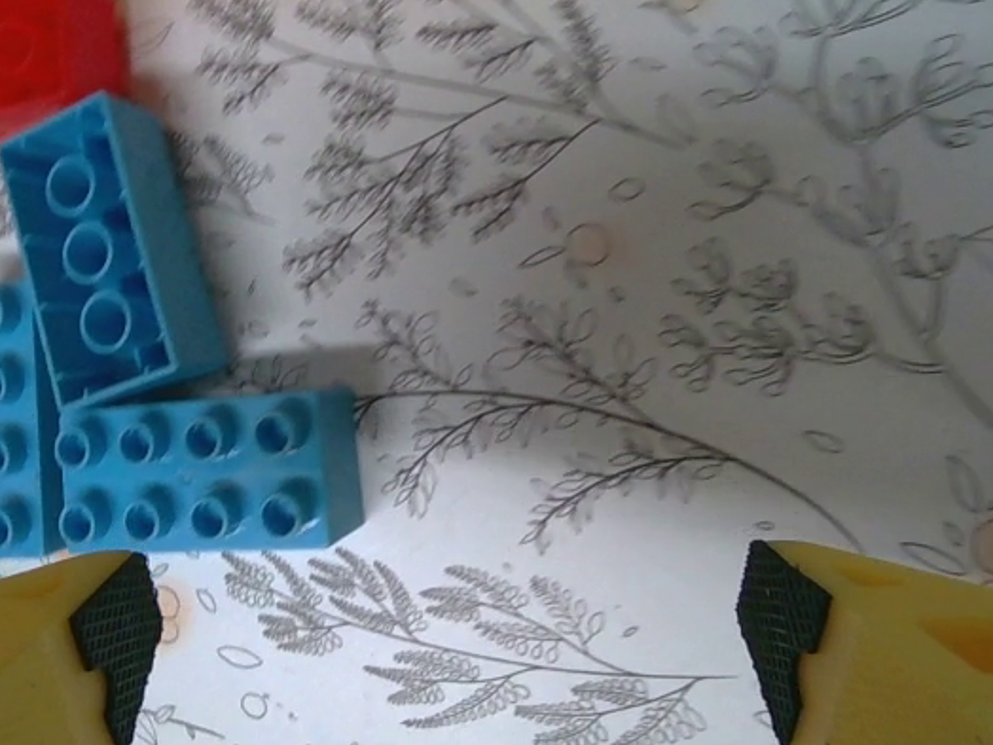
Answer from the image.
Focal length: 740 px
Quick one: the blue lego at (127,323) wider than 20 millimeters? yes
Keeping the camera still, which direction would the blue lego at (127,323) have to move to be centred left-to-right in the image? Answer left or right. right
